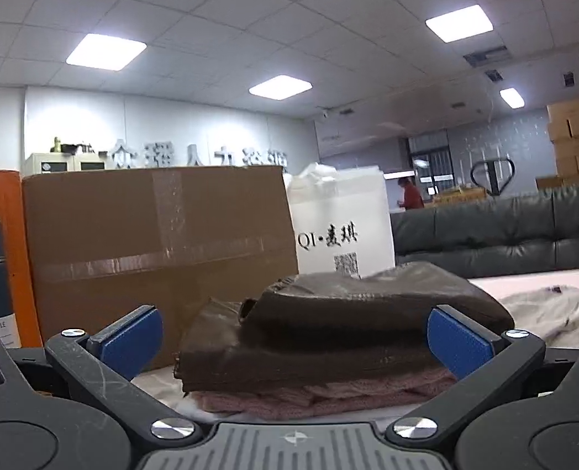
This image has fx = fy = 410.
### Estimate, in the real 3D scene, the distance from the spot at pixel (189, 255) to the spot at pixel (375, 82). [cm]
489.4 cm

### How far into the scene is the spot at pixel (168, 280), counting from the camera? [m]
0.558 m

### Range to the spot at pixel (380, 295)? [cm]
27.9 cm

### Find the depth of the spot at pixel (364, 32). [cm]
346.4 cm

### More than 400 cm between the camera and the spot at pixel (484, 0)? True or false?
False

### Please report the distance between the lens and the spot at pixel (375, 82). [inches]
192.6 in

